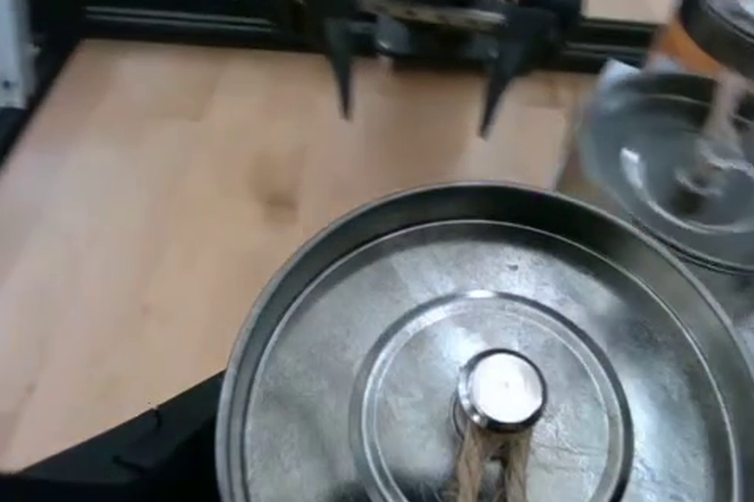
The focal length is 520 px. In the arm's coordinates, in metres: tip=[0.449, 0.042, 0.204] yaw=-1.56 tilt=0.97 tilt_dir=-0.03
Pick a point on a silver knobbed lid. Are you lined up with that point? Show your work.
Silver knobbed lid: at (501, 388)
Where the gripper would land, going straight down: (477, 369)
Error right in the image ≈ -0.001 m
Error up in the image ≈ -0.017 m
Image right, in the arm's axes = (cos(yaw), sin(yaw)) = (cos(-1.56), sin(-1.56)) = (0.011, -1.000)
Image up, in the arm's axes = (-sin(yaw), cos(yaw)) = (1.000, 0.011)
Move = error right × image right + error up × image up = -0.001 × (0.011, -1.000) + (-0.017) × (1.000, 0.011) = (-0.017, 0.001) m
New position = tip + move = (0.449, 0.042) + (-0.017, 0.001) = (0.432, 0.043) m
Distance to move = √((-0.017)² + 0.001²) = 0.017 m
Lined up (within 0.02 m)? 0.017 < 0.02, so yes
